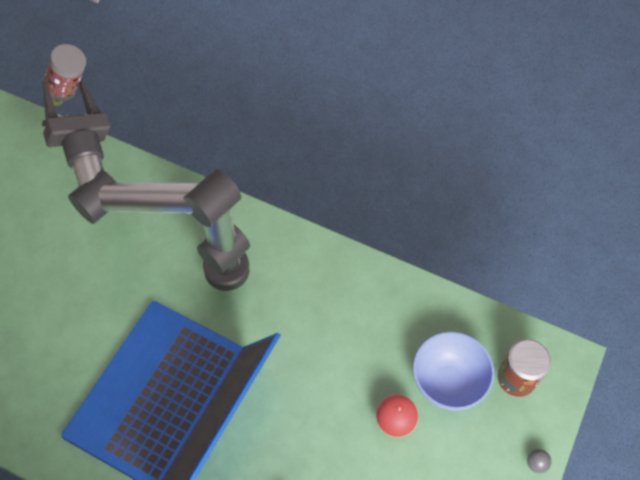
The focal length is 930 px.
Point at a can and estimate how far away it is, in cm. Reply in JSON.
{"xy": [523, 368], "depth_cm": 160.9}
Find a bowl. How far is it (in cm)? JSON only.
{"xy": [453, 371], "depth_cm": 171.4}
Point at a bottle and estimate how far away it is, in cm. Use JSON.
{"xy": [64, 72], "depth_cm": 163.6}
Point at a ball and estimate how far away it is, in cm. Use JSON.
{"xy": [539, 461], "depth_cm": 160.4}
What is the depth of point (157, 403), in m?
1.663
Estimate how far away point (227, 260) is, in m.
1.678
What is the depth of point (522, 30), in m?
2.985
